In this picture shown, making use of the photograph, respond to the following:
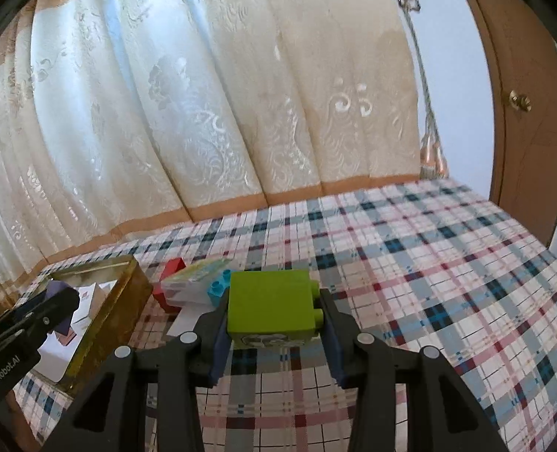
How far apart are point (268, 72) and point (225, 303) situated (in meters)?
0.321

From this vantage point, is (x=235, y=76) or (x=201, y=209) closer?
(x=235, y=76)

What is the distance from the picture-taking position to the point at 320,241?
0.281m

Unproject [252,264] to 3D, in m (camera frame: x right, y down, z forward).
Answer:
(-0.031, 0.046, 0.270)

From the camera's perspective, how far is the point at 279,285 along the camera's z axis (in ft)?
0.336

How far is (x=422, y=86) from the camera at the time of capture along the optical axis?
0.320m

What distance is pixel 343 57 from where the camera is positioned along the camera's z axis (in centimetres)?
25.8

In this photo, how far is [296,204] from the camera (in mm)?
382

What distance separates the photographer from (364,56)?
0.256m

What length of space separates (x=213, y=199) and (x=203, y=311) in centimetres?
24.2

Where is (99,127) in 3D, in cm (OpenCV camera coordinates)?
(-34.1, -19.4, 30.5)

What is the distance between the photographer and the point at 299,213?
1.176ft

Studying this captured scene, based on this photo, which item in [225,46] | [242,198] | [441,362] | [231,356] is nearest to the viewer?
[441,362]

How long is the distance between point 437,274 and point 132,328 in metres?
0.334

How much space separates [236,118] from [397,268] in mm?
307

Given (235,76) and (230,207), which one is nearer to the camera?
(235,76)

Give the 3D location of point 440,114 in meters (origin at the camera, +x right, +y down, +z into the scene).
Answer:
(0.340, -0.240, 0.348)

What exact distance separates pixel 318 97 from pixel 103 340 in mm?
406

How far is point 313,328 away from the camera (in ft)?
0.292

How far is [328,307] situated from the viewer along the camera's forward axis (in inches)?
3.75

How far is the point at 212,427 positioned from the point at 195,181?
355mm

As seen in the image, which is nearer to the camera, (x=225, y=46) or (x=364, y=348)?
(x=364, y=348)

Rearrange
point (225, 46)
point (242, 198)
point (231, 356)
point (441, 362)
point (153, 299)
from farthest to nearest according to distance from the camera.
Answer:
point (242, 198), point (225, 46), point (153, 299), point (231, 356), point (441, 362)
